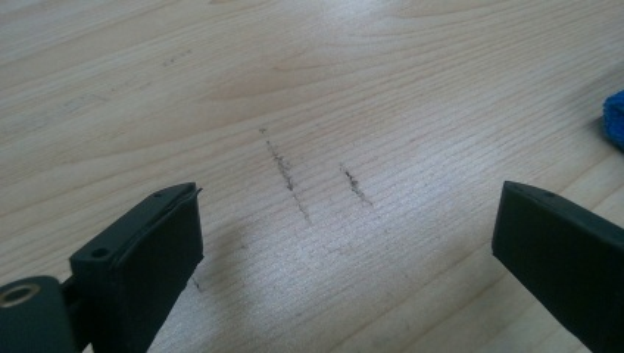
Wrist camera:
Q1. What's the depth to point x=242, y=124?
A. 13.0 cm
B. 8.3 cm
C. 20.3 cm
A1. A. 13.0 cm

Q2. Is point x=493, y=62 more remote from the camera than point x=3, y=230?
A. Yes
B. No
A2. A. Yes

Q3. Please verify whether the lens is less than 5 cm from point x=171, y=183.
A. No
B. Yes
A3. A. No

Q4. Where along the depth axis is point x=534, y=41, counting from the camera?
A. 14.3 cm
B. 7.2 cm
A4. A. 14.3 cm

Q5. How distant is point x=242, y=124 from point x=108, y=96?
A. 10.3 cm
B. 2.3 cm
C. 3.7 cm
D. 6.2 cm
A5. D. 6.2 cm

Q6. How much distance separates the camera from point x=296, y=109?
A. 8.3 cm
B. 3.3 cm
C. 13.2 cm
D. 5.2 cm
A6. C. 13.2 cm

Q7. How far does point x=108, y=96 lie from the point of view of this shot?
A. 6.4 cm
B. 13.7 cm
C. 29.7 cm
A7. B. 13.7 cm

